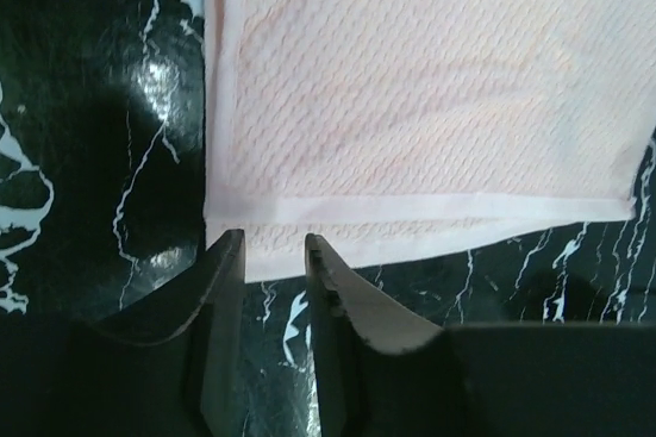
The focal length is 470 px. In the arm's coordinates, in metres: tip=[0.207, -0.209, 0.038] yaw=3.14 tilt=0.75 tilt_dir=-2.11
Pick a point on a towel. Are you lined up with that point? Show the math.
Towel: pixel (433, 70)
Going straight down, the gripper lands at: (245, 225)
Error right in the image ≈ 0.080 m
Error up in the image ≈ 0.056 m
Image right, in the arm's axes = (cos(yaw), sin(yaw)) = (cos(3.14), sin(3.14)) = (-1.000, 0.002)
Image up, in the arm's axes = (-sin(yaw), cos(yaw)) = (-0.002, -1.000)
Move = error right × image right + error up × image up = 0.080 × (-1.000, 0.002) + 0.056 × (-0.002, -1.000) = (-0.080, -0.056) m
New position = tip + move = (0.207, -0.209) + (-0.080, -0.056) = (0.127, -0.265) m
Distance to move = √((-0.080)² + (-0.056)²) = 0.098 m
Lined up (within 0.02 m)? 0.098 ≥ 0.02, so no
